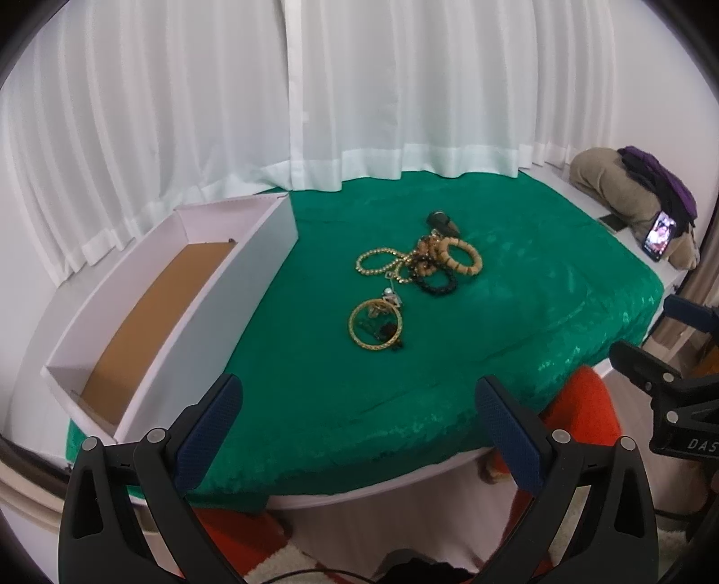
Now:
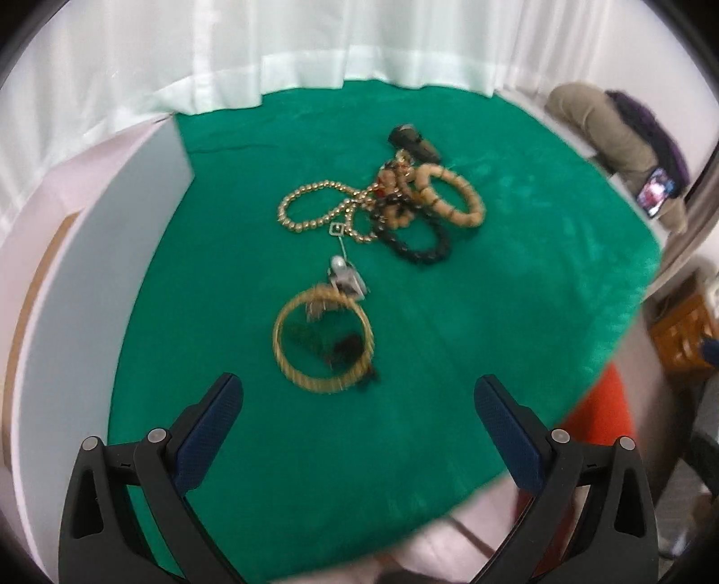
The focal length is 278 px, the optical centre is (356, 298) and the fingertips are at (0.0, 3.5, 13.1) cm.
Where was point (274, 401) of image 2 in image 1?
[345, 353]
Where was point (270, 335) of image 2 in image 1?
[347, 322]
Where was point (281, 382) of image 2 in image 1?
[350, 344]
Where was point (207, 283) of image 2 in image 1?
[311, 296]
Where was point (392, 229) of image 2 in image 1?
[421, 276]
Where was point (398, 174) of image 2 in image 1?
[429, 244]
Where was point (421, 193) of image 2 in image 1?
[440, 255]
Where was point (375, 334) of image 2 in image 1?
[403, 324]
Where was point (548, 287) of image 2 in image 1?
[521, 309]
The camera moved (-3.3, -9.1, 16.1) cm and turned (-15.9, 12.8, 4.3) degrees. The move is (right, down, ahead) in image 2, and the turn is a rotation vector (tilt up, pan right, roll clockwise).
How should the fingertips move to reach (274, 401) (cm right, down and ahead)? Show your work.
In image 1: (345, 353)
Lens distortion: small
Corrected for the turn = (345, 353) rotated by (15.9, -12.8, -4.3) degrees = (283, 278)
Disparity in y = 278 - 401 = -123 px
Pixels from centre = 278 - 298 = -20 px
Depth = (focal length · move down - pixels from centre · move ahead) / disparity = (278 · (-9.1) - (-20) · 16.1) / (-123) = (-2529.8 - (-322)) / (-123) = -2207.8 / (-123) = 17.9 cm
Right of the camera ≈ -5.7 cm
Down from the camera ≈ 7.3 cm
Offset = (right, down, depth) - fingertips = (-5.7, 7.3, 17.9) - (0.0, 3.5, 13.1) = (-5.7, 3.8, 4.8) cm
If I closed now, would that point be between the fingertips? no
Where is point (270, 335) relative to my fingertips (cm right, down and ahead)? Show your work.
In image 1: (347, 322)
Lens distortion: small
Corrected for the turn = (347, 322) rotated by (15.9, -12.8, -4.3) degrees = (281, 246)
Disparity in y = 246 - 335 = -89 px
Pixels from centre = 246 - 298 = -52 px
Depth = (focal length · move down - pixels from centre · move ahead) / disparity = (278 · (-9.1) - (-52) · 16.1) / (-89) = (-2529.8 - (-837.2)) / (-89) = -1692.6 / (-89) = 19.0 cm
Right of the camera ≈ -6.1 cm
Down from the camera ≈ 2.7 cm
Offset = (right, down, depth) - fingertips = (-6.1, 2.7, 19.0) - (0.0, 3.5, 13.1) = (-6.1, -0.8, 5.9) cm
If I closed now, would that point be between the fingertips? no
